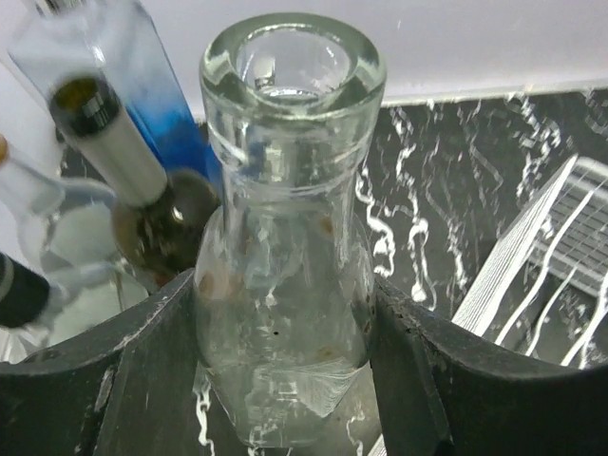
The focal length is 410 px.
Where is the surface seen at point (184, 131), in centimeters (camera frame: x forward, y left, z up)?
(29.9, 8.8, 7.1)

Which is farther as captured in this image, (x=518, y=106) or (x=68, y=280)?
(x=518, y=106)

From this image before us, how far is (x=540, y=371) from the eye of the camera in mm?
62

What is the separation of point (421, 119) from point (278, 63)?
0.471m

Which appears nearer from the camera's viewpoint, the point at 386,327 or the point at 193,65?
the point at 386,327

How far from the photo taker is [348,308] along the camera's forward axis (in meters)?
0.113

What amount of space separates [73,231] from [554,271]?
45.5 cm

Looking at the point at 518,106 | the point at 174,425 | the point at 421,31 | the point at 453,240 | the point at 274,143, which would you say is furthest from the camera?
the point at 518,106

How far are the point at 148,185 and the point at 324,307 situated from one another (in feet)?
0.478

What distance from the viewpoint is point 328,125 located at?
76 mm

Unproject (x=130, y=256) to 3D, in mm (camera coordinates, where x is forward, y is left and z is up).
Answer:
(253, 109, -17)

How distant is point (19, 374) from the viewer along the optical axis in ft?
0.158

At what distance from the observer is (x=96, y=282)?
233 millimetres

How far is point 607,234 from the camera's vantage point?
43.7 cm

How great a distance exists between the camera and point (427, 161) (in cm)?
49.1

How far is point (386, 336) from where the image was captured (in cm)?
11.8

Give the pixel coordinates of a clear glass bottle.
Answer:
[289, 238]

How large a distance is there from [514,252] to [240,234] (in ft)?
0.825
